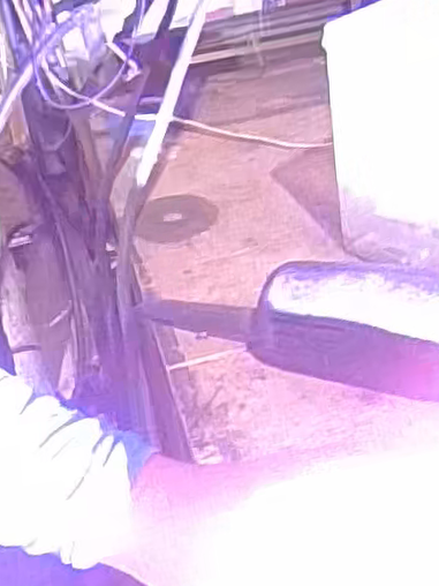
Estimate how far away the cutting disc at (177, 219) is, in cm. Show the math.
Endpoints: (137, 222), (218, 214)
Physical size ≈ 6.6 cm
Size in the image = sqrt((218 - 137)^2 + (222 - 214)^2) = 81 px
Focal length ≈ 730 px
Distance = focal length * physical size / size in the image = 730 * 6.6 / 81 = 59.5 cm
